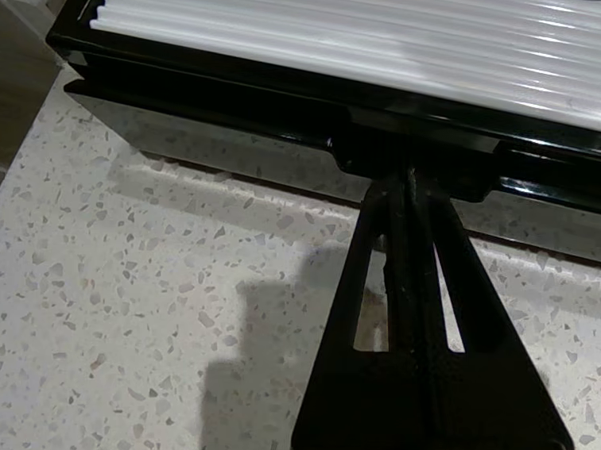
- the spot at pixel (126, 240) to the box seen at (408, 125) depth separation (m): 0.075
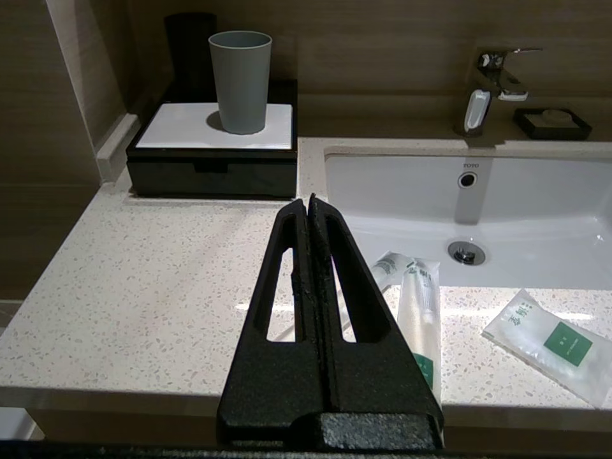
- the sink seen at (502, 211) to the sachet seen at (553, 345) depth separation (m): 0.367
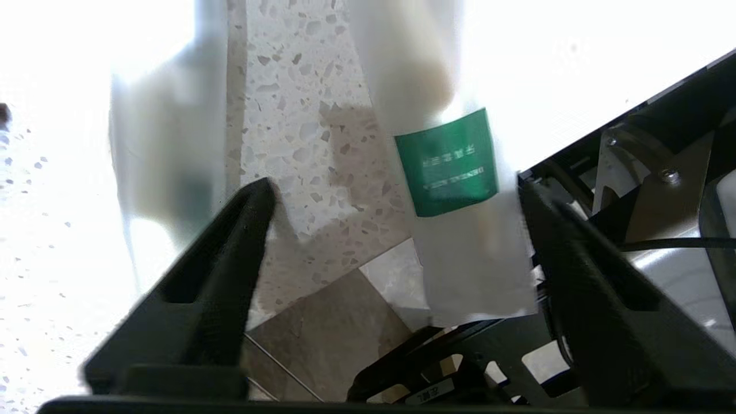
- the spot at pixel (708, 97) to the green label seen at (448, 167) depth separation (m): 0.186
